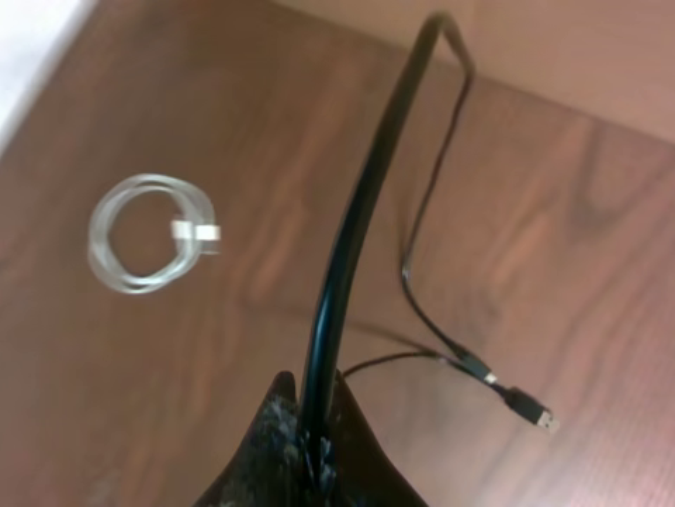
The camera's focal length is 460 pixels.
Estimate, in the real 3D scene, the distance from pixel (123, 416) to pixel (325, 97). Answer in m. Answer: roughly 0.353m
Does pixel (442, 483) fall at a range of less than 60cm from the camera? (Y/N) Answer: Y
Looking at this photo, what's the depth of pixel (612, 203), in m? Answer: 0.393m, roughly.
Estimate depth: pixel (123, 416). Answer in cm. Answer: Around 39.9cm.
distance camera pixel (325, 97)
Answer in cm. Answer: It's about 44.2cm away.
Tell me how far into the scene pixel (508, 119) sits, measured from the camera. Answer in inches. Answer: Depth: 16.4in.
